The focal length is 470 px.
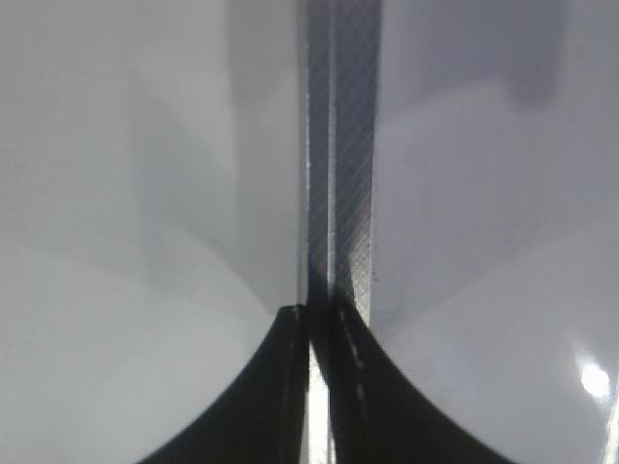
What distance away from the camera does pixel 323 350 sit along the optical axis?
13.2cm

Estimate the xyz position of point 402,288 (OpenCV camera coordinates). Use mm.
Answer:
(25, 20, 130)

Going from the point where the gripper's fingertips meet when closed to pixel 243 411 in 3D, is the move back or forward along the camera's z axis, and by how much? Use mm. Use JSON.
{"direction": "back", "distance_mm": 47}

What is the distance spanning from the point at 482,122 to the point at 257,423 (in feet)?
0.290

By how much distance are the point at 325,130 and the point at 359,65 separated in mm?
17

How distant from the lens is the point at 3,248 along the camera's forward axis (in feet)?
0.394

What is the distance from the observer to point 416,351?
0.137 metres

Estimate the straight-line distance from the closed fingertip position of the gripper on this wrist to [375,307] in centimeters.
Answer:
2.2

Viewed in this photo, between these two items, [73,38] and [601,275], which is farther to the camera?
[601,275]

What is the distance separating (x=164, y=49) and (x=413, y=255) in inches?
3.15

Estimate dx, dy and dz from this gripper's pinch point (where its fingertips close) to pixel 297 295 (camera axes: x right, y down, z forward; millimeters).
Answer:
(-6, -13, 12)

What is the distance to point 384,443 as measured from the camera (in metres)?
0.065

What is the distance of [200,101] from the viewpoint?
0.374 feet

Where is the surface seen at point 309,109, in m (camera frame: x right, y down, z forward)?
(0.000, -0.025, 0.113)

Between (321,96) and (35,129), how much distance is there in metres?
0.067

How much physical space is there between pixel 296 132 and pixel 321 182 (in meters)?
0.014

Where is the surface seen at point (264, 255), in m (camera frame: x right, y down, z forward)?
(-0.012, 0.011, 0.127)

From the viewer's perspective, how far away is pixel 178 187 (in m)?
0.120

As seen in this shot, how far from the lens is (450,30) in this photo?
0.112 meters

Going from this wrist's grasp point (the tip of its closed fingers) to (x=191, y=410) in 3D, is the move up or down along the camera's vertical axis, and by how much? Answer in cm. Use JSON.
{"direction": "down", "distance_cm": 2.2}

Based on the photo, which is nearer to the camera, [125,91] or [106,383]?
[125,91]

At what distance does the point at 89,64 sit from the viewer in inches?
4.29

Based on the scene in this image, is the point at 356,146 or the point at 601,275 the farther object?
the point at 601,275

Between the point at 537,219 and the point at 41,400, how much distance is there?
0.145m

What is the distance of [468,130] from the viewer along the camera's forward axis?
0.390 ft
